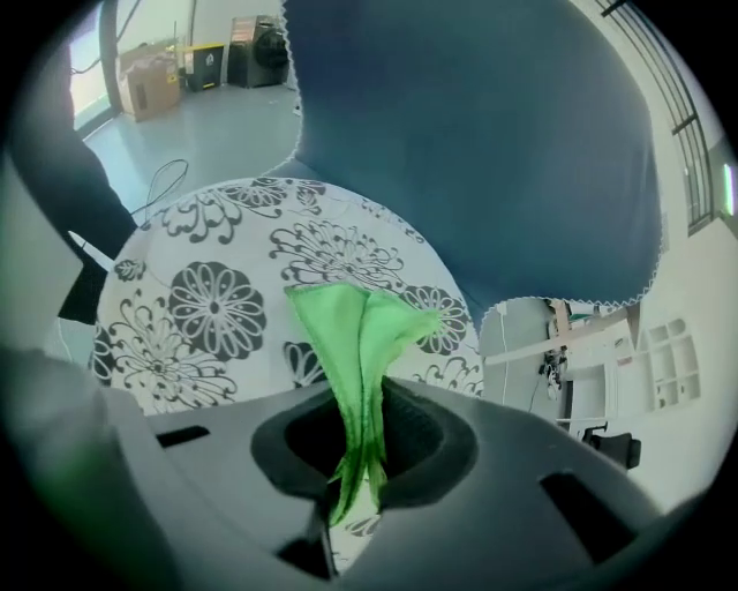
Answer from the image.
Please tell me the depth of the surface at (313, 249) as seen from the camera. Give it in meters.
0.153 m.
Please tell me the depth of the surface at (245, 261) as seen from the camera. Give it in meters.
0.121 m.
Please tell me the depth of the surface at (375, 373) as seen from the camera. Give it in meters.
0.102 m.
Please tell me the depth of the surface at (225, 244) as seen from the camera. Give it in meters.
0.116 m.
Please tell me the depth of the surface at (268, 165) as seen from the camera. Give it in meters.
0.724 m.
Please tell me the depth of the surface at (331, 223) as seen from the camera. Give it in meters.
0.167 m.
